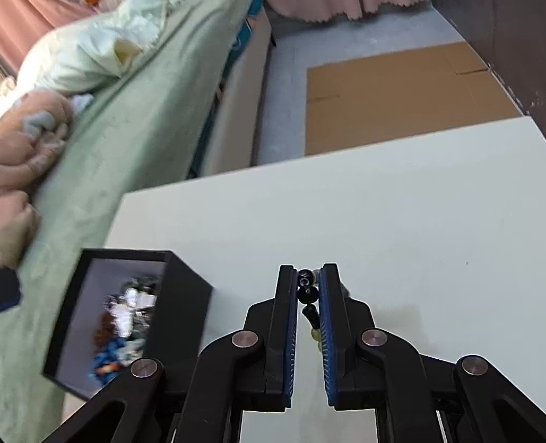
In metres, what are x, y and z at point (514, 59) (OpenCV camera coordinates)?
(0.674, -0.448, 0.646)

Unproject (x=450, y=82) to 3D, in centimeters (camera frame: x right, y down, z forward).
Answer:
(57.0, -44.4, 87.3)

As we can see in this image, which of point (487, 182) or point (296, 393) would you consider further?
point (487, 182)

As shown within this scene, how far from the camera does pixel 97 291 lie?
24.9cm

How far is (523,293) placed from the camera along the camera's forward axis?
6.02 inches

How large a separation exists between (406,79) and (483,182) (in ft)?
3.019

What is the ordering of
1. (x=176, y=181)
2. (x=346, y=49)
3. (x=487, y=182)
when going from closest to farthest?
1. (x=487, y=182)
2. (x=176, y=181)
3. (x=346, y=49)

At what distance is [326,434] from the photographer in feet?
0.525

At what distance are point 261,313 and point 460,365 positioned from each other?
2.33 inches

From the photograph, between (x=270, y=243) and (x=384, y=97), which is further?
(x=384, y=97)

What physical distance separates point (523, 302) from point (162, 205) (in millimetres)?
322

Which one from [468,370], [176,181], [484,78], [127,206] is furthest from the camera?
[484,78]

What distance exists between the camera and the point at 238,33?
868mm

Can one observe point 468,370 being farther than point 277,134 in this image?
No

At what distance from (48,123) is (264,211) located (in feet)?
1.708

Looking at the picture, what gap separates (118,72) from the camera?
60.9 cm

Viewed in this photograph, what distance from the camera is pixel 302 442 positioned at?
0.530ft

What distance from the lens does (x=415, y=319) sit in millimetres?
178

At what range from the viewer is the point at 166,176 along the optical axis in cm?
47.5

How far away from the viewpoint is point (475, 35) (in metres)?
0.855

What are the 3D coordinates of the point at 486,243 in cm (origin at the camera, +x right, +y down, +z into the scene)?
(13.9, 1.7, 18.2)

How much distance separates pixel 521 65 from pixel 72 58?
1151 mm

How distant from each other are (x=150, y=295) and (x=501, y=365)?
0.234m
